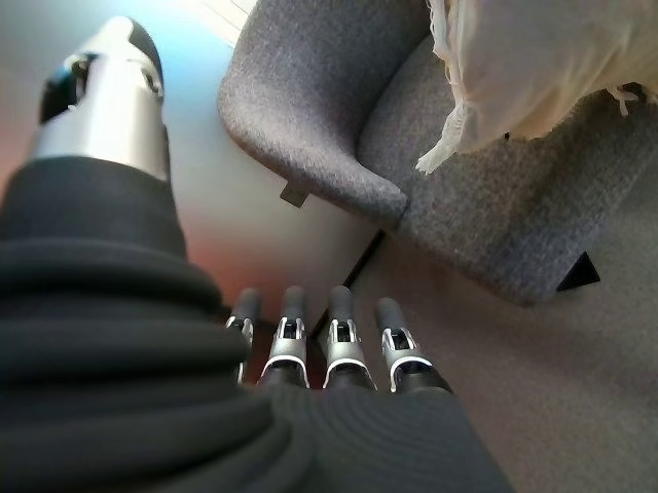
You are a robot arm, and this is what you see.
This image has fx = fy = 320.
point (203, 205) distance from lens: 104.0 centimetres.
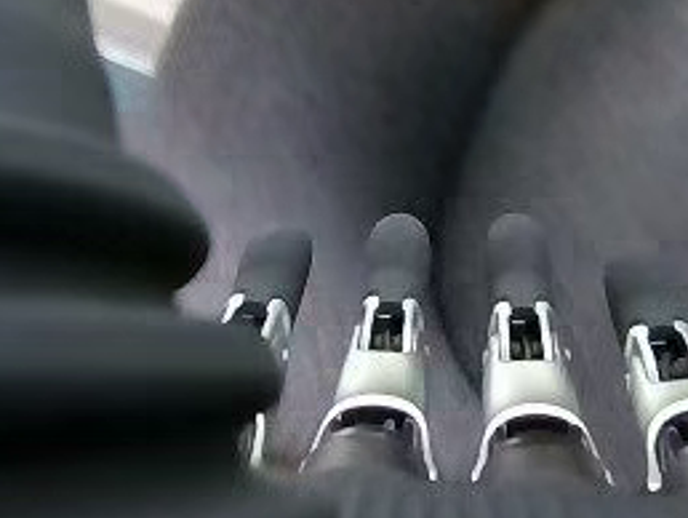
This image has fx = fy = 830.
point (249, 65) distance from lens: 98.6 centimetres.
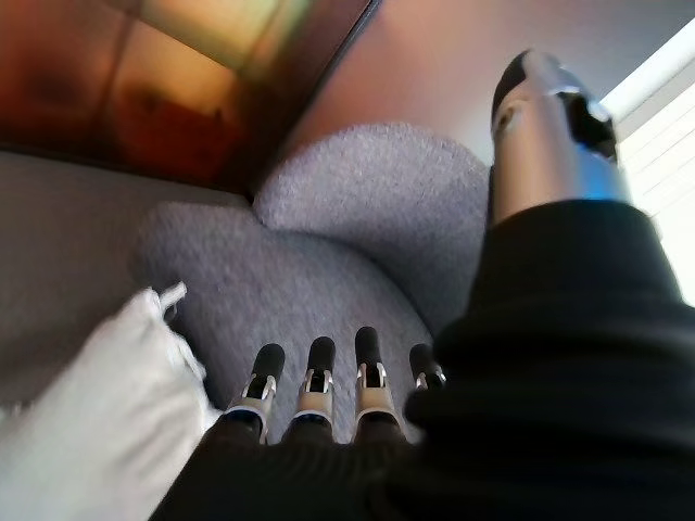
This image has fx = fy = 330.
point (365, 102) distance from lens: 114.0 centimetres.
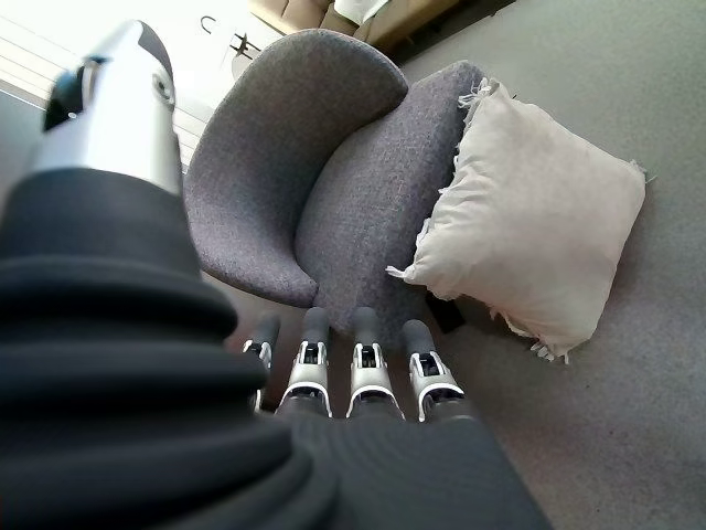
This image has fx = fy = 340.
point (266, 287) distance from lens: 78.7 centimetres.
